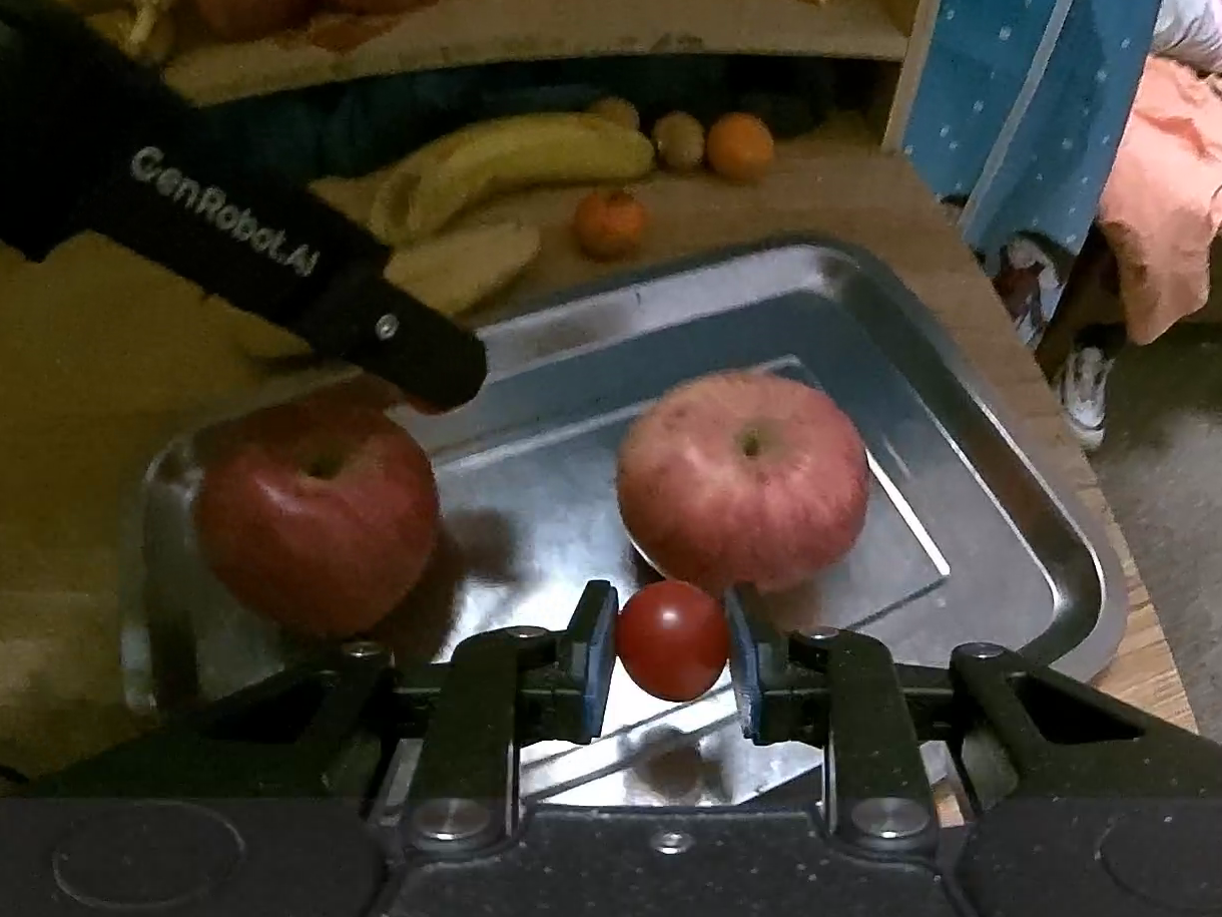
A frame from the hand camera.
A guess about which side of the orange near (738, 140) the banana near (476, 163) is on turned out incorrect. Which side was guessed, right or left?
1. left
2. right
Answer: 2
If you cut out the banana and the orange near (738, 140) and pasted them in a row keeping their left-to-right order, which would be leftmost, the banana or the orange near (738, 140)?
1. the banana
2. the orange
Answer: 1
